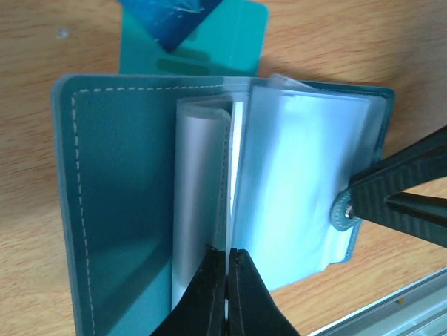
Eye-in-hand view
- depth from camera for the teal cover at <116, 210>
(Unit: millimeters)
- 87 millimetres
- depth from camera for the blue card at <172, 5>
(Unit: millimeters)
- 100 millimetres
- depth from camera for pixel <50, 6>
(Unit: millimeters)
- 89 millimetres
- depth from camera for pixel <219, 204>
(Unit: millimeters)
- 99 millimetres
- depth from camera for the teal card at <213, 42>
(Unit: millimeters)
- 109 millimetres
